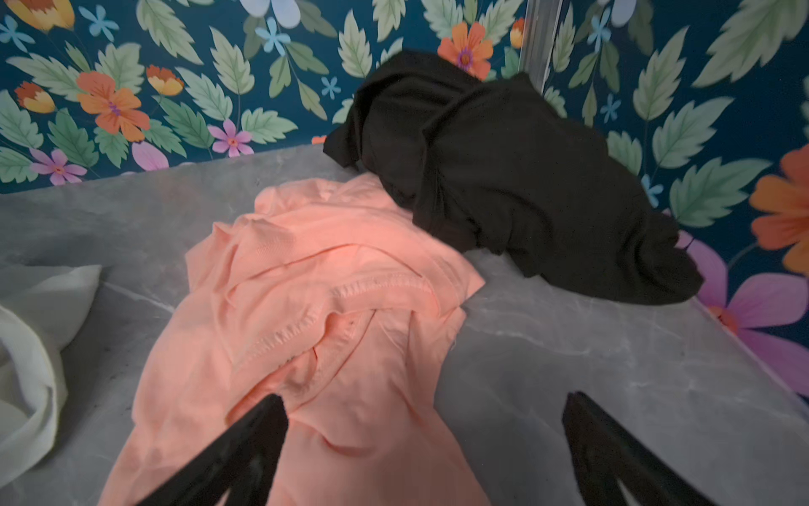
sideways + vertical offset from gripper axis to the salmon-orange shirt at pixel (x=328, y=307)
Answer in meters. left by 0.063 metres, then down by 0.037 metres
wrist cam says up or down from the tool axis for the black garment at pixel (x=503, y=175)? up
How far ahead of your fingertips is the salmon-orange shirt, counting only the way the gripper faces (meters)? 0.096 metres
